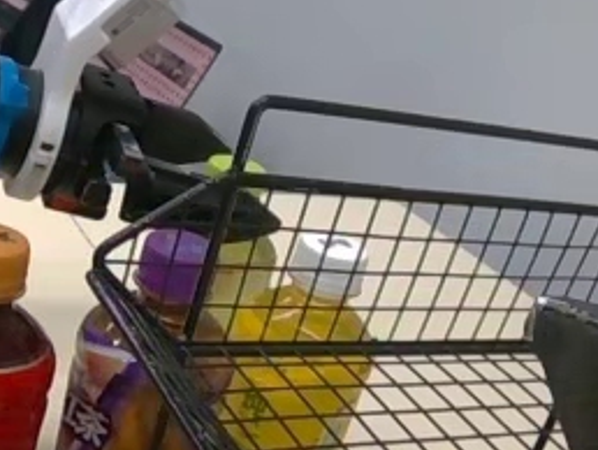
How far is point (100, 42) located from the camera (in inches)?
14.07

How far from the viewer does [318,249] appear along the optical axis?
349mm

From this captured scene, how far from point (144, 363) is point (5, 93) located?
18.2 cm

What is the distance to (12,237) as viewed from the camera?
0.971ft

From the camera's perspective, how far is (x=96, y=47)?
14.06 inches

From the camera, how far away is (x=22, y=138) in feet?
1.151

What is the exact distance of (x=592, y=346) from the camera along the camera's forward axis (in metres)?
0.093

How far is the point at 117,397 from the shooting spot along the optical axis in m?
0.337

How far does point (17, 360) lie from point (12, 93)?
0.109 m

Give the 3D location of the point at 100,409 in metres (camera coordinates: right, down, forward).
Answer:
(-0.076, 0.071, 0.340)

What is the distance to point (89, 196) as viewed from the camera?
0.380m

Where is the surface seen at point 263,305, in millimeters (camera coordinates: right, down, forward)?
(-14, 30, 336)

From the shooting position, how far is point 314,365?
0.346 meters

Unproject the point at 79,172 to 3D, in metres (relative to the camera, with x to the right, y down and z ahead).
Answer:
(-0.091, -0.022, 0.371)
